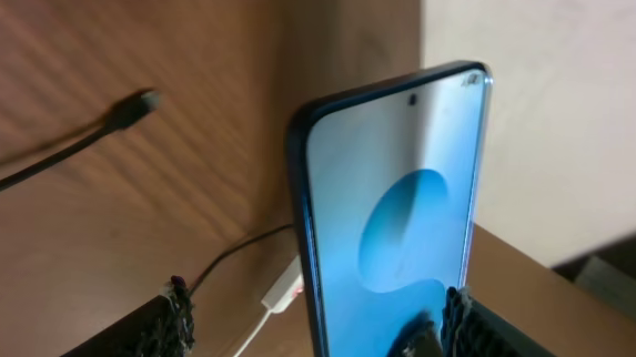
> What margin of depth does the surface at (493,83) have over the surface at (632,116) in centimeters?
roughly 9.5 centimetres
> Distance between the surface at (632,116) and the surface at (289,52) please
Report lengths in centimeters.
roughly 35.3 centimetres
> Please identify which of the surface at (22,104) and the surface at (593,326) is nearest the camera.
the surface at (22,104)
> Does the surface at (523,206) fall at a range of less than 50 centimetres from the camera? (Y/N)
N
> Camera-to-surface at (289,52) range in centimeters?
roughly 29.1 centimetres
